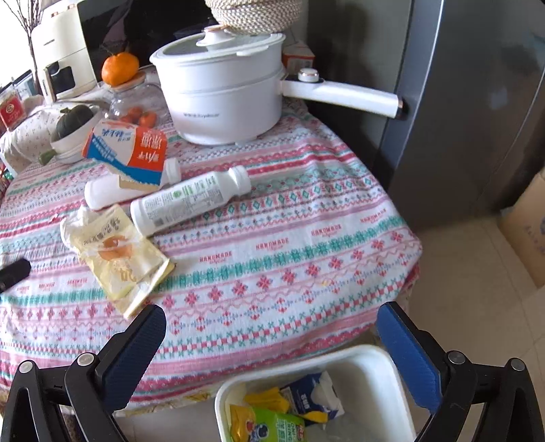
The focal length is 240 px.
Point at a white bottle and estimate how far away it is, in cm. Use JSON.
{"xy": [201, 194], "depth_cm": 28.9}
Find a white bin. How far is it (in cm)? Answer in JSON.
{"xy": [366, 379], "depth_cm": 28.5}
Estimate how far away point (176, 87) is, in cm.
30.7
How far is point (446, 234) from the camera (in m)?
0.62
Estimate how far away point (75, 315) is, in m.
0.22
